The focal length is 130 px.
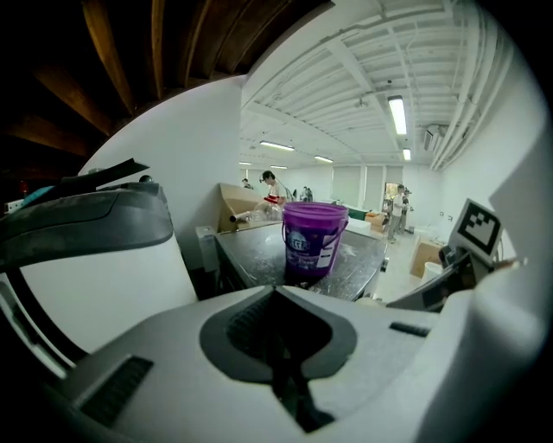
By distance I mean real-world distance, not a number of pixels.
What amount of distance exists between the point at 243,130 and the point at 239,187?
2391 millimetres

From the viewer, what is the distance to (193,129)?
1.011m

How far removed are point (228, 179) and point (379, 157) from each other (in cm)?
527.8

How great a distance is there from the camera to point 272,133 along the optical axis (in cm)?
311.2

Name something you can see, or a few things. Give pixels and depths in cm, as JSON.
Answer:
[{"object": "bucket", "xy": [313, 238], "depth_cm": 26.4}]

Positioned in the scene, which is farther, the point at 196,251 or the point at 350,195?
the point at 350,195

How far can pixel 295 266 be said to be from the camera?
309 millimetres

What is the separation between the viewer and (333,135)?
2.998 metres

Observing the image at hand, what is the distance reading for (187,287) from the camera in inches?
10.29

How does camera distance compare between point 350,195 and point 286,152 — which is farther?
point 350,195

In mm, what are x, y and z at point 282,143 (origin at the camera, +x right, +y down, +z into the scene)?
(253, -2501, 3808)

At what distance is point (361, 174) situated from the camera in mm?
4528

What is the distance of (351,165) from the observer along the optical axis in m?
4.735

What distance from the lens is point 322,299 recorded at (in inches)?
3.02

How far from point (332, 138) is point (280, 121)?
1825mm

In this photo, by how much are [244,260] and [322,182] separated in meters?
5.709

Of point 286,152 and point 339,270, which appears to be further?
point 286,152

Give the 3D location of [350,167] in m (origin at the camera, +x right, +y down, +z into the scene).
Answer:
(3.172, -2.247, 4.765)
